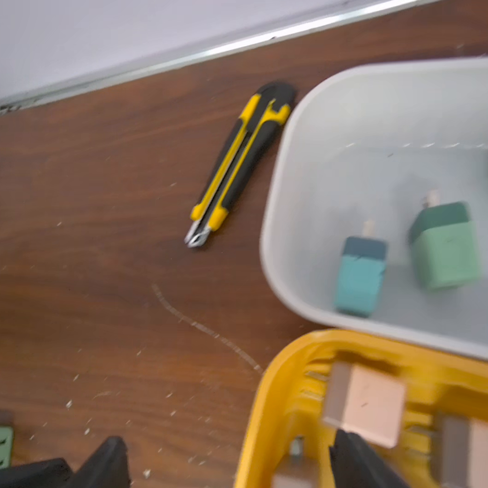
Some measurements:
### The white tray at 395,131 vs. the mint green plug at 441,232: which is farther from the gripper fingertips?
the white tray

### one word, left or right: which side of the mint green plug at 441,232 is the teal plug at 364,254 on in the picture?
left

### To bring the white tray at 395,131 over to the teal plug at 364,254, does the robot need to move it down or up in the image?
down

### If the gripper travels 5 cm the way it's pointing, do its fingertips pass the point level with the teal plug at 364,254?
nope

